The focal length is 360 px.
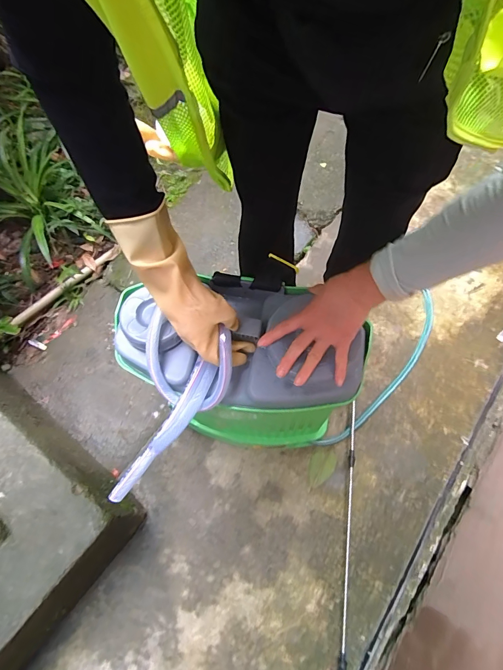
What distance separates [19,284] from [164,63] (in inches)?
41.24

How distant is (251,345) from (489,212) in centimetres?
33.3

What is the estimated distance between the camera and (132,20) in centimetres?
25.8

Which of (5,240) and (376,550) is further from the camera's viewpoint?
(5,240)

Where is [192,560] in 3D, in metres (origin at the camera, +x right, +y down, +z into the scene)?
(-0.140, 0.531, 0.841)

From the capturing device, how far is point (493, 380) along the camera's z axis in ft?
3.414

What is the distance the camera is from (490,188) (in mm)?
290

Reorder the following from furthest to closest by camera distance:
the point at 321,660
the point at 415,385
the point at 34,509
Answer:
the point at 415,385 → the point at 321,660 → the point at 34,509

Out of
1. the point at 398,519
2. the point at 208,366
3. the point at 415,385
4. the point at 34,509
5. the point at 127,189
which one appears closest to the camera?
the point at 127,189

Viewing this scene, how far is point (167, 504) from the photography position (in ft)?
2.927

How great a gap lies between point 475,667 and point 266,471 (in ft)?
1.683

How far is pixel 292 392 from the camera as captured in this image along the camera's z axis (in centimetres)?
50.9

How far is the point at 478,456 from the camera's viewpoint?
94.3cm

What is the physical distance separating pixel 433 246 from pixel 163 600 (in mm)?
918

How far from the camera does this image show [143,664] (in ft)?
2.504

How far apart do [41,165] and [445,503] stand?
1.560m

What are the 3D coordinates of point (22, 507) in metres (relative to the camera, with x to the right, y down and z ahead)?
(-0.416, 0.313, 0.648)

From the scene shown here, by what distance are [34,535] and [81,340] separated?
1.949 ft

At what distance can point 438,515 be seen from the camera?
887 millimetres

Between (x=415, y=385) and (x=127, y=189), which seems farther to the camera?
(x=415, y=385)

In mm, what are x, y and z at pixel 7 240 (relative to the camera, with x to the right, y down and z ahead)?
(-806, -314, 1178)

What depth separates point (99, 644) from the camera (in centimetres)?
78.0

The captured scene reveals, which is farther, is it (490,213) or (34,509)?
(34,509)
